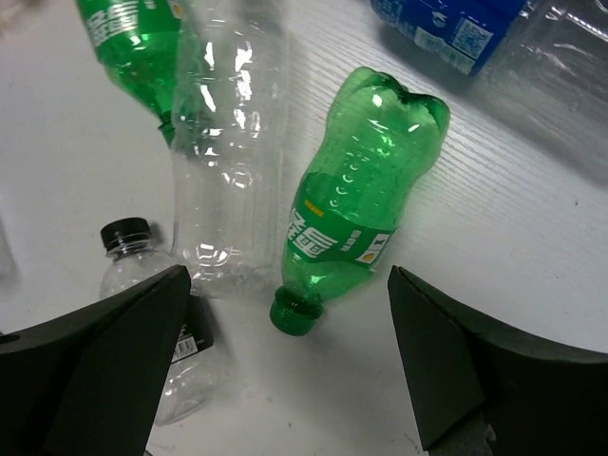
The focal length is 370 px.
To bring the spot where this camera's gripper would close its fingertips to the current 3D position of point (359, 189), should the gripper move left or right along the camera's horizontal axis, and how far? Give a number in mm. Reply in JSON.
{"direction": "right", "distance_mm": 33}

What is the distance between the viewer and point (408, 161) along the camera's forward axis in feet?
0.578

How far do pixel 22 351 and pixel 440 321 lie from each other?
91 mm

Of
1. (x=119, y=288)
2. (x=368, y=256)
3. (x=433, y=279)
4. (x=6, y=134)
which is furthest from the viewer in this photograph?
(x=6, y=134)

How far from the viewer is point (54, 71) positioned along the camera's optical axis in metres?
0.292

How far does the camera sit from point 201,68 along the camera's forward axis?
208 mm

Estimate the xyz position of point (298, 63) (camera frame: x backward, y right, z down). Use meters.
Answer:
(-0.241, -0.004, -0.111)

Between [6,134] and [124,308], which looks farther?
[6,134]

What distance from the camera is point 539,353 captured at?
0.217ft

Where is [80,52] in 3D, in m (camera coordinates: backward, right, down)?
(-0.284, -0.173, -0.140)

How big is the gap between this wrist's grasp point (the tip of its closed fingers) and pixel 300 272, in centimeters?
5.4

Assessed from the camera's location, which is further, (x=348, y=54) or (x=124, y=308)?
(x=348, y=54)

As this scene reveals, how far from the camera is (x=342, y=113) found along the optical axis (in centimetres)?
17.9

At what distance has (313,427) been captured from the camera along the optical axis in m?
0.262

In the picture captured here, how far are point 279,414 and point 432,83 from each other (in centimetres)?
24.5

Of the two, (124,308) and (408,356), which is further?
(408,356)

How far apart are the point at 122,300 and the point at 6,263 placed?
1.010ft

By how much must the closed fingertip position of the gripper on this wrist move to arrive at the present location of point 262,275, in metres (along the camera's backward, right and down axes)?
(-0.096, -0.021, 0.011)

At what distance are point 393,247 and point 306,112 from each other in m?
0.105

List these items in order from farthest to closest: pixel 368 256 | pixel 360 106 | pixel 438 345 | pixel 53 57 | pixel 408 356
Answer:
pixel 53 57 > pixel 368 256 > pixel 360 106 > pixel 408 356 > pixel 438 345

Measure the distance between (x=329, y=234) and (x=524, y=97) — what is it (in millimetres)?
138

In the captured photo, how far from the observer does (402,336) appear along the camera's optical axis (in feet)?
0.441

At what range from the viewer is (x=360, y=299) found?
244mm

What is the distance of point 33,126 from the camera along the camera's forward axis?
0.303 m

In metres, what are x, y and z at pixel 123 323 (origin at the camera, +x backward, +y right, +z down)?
(-0.097, -0.048, 0.024)

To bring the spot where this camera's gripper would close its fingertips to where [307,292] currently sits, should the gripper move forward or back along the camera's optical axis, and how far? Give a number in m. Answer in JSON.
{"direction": "forward", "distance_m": 0.064}

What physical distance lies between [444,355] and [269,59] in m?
0.199
